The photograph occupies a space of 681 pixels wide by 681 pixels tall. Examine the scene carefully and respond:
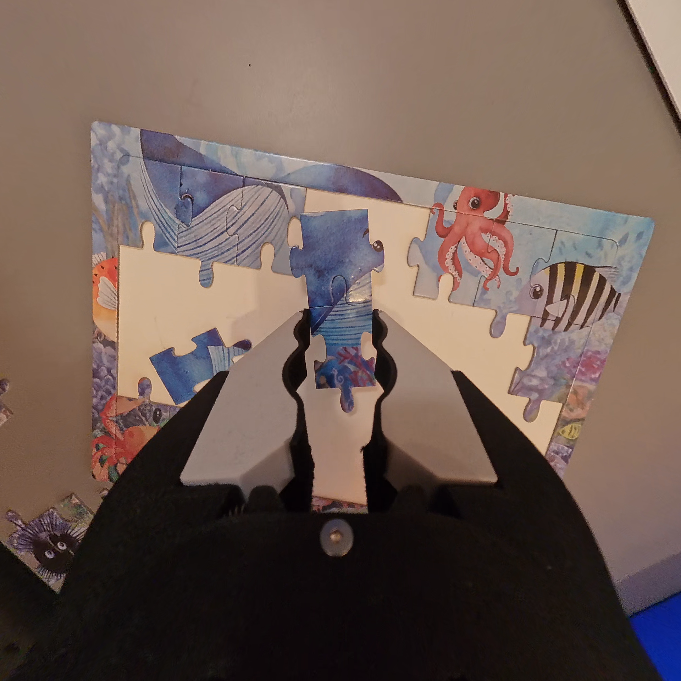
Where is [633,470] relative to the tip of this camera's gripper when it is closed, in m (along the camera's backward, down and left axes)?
(-0.027, 0.097, -0.183)

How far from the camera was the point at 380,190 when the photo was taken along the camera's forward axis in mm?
154

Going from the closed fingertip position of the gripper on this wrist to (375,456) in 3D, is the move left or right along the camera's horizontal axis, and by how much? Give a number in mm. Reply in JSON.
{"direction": "right", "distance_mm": 21}

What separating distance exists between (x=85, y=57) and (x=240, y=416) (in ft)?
0.677

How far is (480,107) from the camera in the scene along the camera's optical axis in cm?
14.5

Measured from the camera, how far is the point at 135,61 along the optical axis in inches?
5.73

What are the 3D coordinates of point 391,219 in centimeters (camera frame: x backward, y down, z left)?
(-15.6, -6.6, -2.8)

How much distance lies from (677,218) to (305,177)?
0.198 meters

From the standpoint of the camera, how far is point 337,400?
0.178 meters

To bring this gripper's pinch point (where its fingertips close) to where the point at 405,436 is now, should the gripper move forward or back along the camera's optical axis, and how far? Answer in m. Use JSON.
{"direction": "back", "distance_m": 0.080}

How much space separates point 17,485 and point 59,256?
164mm

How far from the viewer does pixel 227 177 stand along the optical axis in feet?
0.508

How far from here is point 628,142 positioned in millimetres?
145

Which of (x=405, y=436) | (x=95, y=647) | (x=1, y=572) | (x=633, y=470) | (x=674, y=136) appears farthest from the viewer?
(x=1, y=572)

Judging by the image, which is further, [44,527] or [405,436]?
[44,527]

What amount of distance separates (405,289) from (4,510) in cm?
31.5

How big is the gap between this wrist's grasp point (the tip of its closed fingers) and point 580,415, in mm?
159

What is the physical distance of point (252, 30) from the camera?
0.141 meters

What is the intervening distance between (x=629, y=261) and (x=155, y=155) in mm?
264

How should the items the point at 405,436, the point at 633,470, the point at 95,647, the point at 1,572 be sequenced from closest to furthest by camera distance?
the point at 95,647
the point at 405,436
the point at 633,470
the point at 1,572

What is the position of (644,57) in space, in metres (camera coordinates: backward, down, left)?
(-0.138, -0.137, -0.147)

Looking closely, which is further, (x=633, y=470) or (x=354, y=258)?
(x=633, y=470)

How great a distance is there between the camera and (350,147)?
0.150 metres

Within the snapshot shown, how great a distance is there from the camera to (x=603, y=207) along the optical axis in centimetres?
15.1

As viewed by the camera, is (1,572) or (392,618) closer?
(392,618)

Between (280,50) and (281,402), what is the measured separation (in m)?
0.174

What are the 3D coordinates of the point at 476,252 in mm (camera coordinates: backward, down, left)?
(-157, -49, -75)
